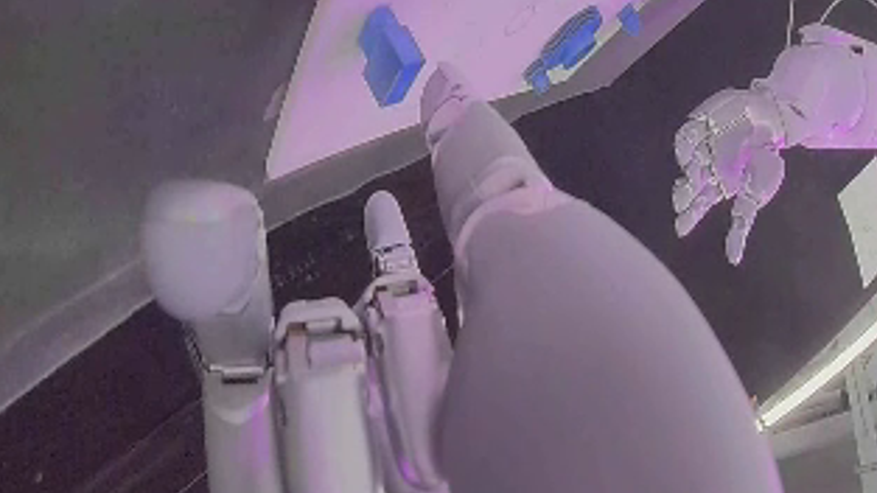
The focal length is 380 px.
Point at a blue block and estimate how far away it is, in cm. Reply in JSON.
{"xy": [396, 57], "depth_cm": 12.2}
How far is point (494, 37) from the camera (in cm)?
21.9
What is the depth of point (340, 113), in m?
0.177
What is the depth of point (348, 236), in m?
0.794
